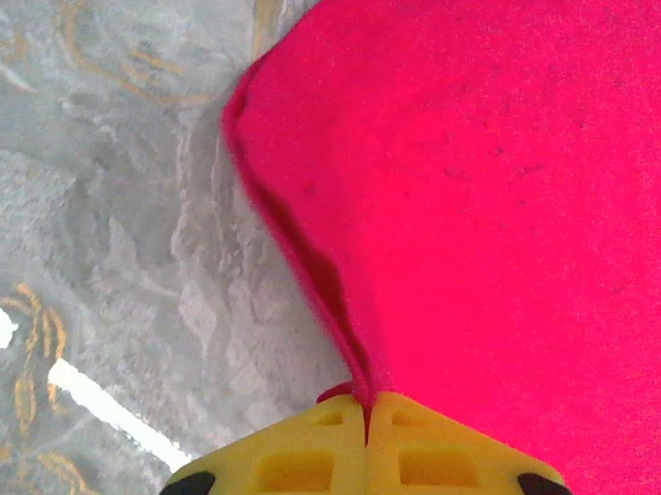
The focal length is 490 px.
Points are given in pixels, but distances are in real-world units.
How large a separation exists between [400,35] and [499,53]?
0.171 ft

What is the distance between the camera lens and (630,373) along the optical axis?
0.305m

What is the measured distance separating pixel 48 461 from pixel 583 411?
288 millimetres

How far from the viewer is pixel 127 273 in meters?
0.185

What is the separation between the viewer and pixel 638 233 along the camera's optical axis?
10.96 inches

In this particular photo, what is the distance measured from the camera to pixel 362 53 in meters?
0.195

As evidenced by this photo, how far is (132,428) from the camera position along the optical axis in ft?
0.656

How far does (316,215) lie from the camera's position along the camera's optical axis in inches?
8.07

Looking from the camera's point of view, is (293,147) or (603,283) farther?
(603,283)

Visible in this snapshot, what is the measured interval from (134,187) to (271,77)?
65 millimetres

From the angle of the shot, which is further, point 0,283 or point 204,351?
point 204,351

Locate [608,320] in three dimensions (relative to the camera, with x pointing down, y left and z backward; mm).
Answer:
(45, -170, -286)

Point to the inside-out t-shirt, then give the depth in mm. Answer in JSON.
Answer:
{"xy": [538, 179], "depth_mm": 242}

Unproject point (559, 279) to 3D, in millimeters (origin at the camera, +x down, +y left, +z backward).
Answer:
(18, -128, -263)

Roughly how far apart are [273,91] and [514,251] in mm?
145

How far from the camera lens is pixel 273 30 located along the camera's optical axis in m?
0.183

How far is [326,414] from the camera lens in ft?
0.270
